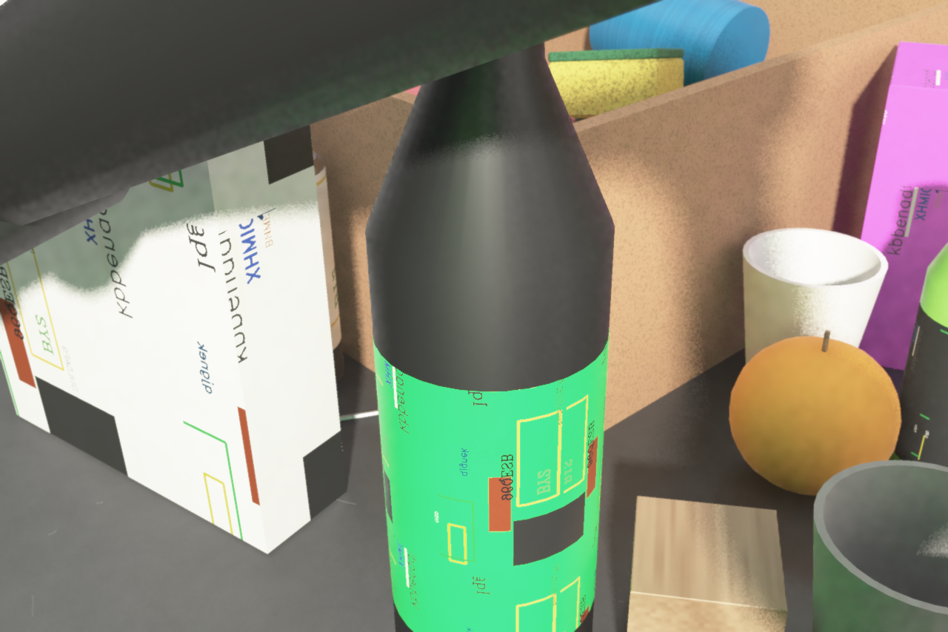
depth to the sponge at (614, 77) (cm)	59.7
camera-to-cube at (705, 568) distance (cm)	36.4
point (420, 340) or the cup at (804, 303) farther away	cup at (804, 303)
